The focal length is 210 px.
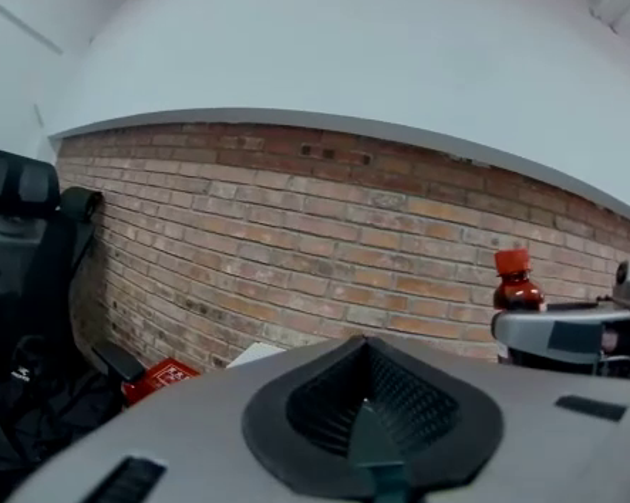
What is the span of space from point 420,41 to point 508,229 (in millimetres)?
657

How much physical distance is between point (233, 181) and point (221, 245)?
8.60 inches

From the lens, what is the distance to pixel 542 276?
46.8cm

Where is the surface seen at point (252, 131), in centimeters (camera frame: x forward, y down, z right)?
(69.7, -41.4, -23.5)

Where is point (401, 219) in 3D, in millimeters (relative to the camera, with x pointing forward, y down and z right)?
(582, -92, 250)

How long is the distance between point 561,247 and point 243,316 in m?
1.117

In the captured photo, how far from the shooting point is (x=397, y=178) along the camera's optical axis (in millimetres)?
582

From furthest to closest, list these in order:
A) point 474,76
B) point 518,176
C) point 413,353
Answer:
point 518,176 → point 474,76 → point 413,353

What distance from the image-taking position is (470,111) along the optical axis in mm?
393

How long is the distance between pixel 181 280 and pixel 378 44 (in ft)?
3.362

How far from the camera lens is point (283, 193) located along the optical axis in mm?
667

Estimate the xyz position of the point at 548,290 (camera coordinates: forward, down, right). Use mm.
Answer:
(463, 159, 769)

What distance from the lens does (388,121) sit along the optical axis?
0.450m

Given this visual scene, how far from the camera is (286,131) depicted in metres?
0.665

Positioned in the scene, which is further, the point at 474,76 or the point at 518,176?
the point at 518,176

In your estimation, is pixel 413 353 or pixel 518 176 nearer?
pixel 413 353

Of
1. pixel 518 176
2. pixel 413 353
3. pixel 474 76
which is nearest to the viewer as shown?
pixel 413 353

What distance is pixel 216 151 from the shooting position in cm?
73.3

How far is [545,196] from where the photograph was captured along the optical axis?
0.453 m

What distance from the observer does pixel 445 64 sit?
399 mm

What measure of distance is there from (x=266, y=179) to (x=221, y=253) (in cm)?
28.8

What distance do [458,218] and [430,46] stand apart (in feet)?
1.785
